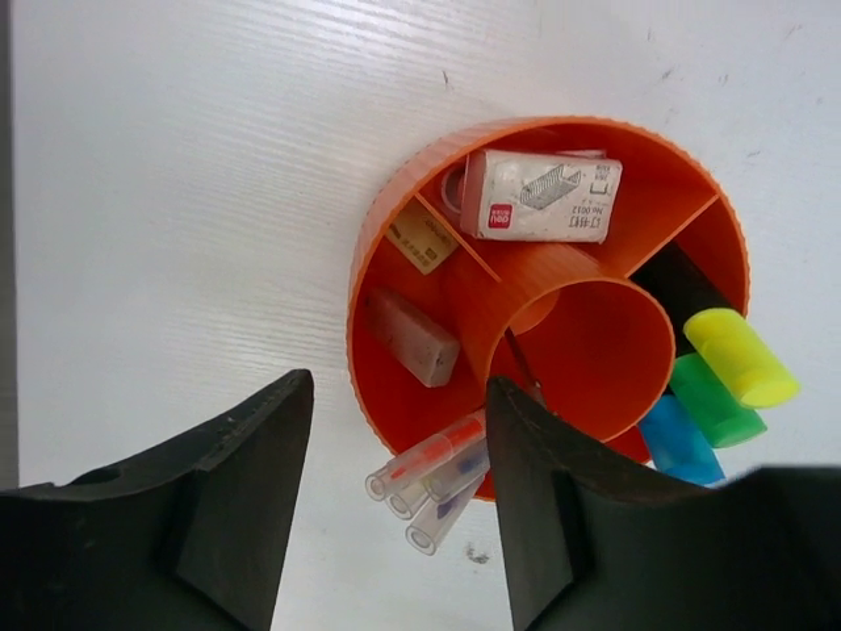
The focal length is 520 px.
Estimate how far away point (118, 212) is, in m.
0.24
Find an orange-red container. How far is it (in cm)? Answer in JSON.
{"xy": [594, 335], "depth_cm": 20.9}
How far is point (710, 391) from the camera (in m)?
0.18
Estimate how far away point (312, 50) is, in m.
0.23
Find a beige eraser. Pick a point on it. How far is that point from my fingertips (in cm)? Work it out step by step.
Where the fingertips would meet: pixel (396, 382), depth ≈ 14.9 cm
Beige eraser: pixel (418, 342), depth ≈ 20.7 cm
Forward = object depth − fingertip depth = 20.7 − 14.9 = 5.8 cm
Right of the fingertips ≈ 0.7 cm
Down from the fingertips ≈ -0.9 cm
Distance = √(forward² + right² + down²) = √(5.8² + 0.7² + (-0.9)²) = 5.9 cm
